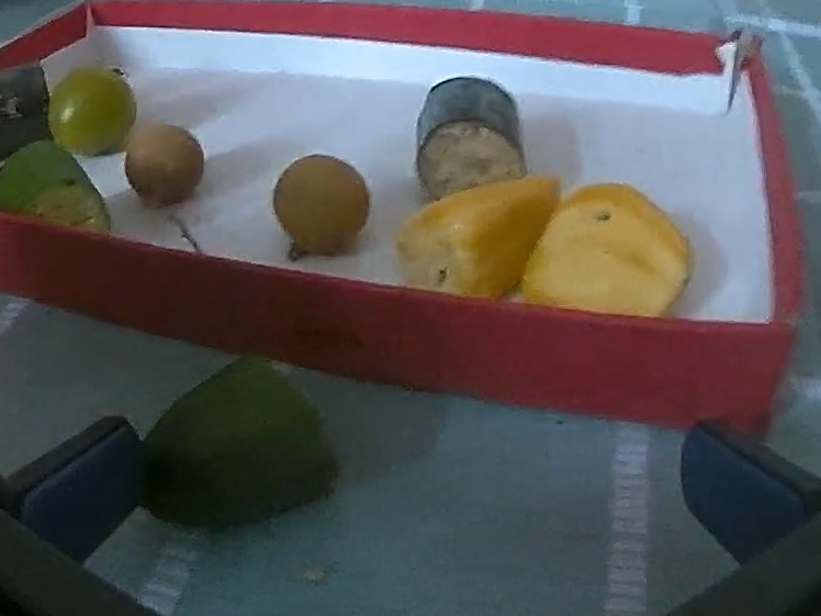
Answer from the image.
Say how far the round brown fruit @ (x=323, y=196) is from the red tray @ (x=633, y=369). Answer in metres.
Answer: Best guess: 0.108 metres.
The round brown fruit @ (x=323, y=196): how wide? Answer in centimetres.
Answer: I'd put it at 2.9 centimetres.
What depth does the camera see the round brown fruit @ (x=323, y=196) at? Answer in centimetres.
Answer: Maybe 24.2 centimetres.
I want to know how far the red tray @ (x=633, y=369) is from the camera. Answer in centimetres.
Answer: The camera is 17.6 centimetres from the red tray @ (x=633, y=369).
